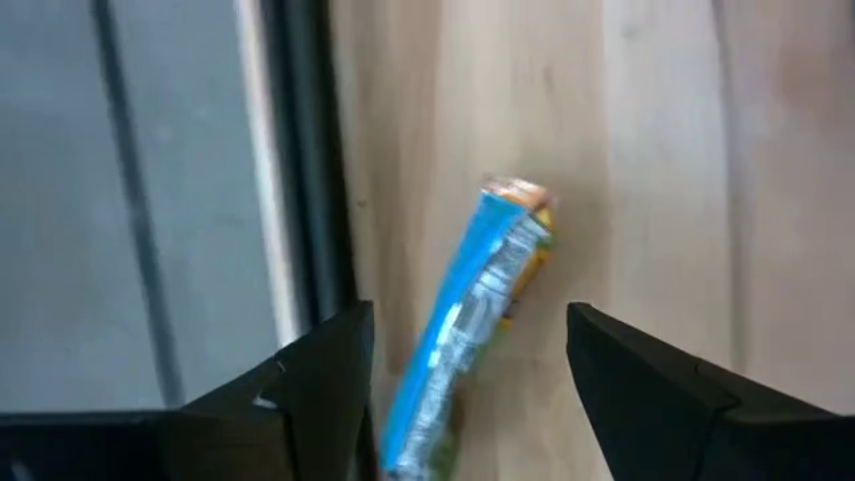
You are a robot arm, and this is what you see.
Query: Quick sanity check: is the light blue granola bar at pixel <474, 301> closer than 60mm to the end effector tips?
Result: yes
